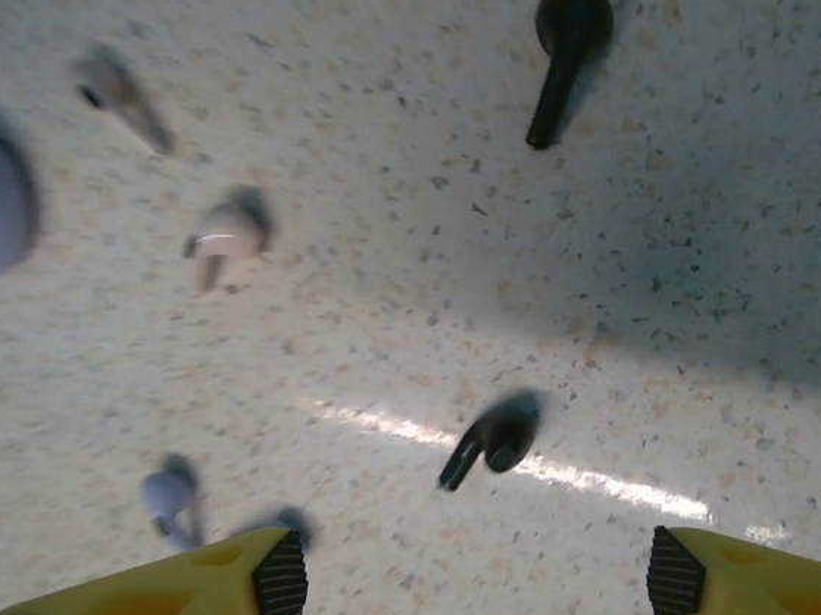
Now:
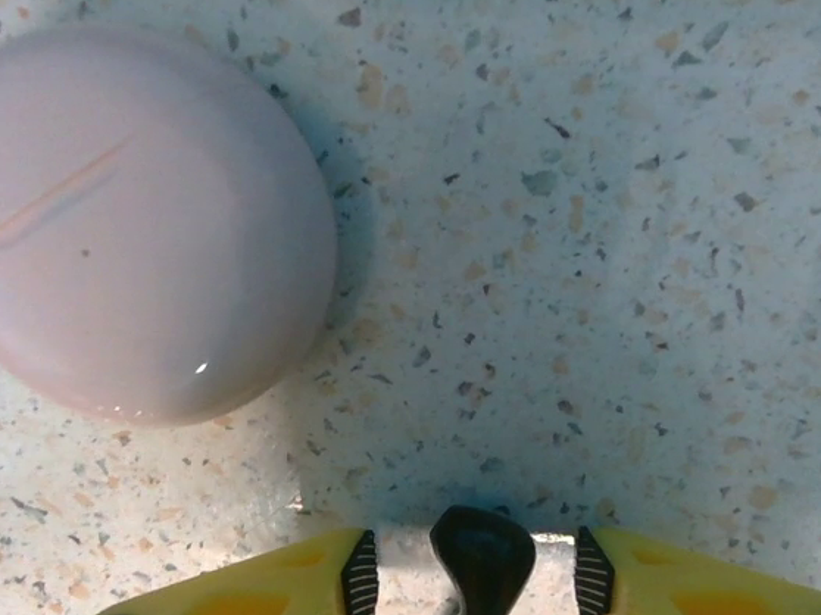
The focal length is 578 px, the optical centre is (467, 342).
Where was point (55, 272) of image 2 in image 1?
out of view
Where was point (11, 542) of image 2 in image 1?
[244, 72]
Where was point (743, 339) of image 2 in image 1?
out of view
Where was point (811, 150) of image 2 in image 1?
out of view
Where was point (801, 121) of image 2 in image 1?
out of view
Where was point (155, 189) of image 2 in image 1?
out of view
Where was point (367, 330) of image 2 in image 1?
out of view
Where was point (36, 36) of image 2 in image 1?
out of view
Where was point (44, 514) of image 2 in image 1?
[269, 46]
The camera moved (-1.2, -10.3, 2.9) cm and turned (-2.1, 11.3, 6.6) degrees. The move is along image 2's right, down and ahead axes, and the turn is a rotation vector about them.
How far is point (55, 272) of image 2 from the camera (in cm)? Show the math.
Match in image 1: out of view, so can't triangulate
Depth by eye ≈ 6.7 cm
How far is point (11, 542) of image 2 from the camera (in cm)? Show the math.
Match in image 1: (244, 72)
Lens distortion: small
Without the rotation = (244, 72) rotated by (2.1, -11.3, -6.6) degrees = (58, 52)
Parallax in y = 52 - 542 = -490 px
Pixels from centre = 52 - 342 = -290 px
Depth = (focal length · move down - pixels from centre · move ahead) / parallax = (578 · (-10.3) - (-290) · 2.9) / (-490) = (-5953.4 - (-841)) / (-490) = -5112.4 / (-490) = 10.4 cm
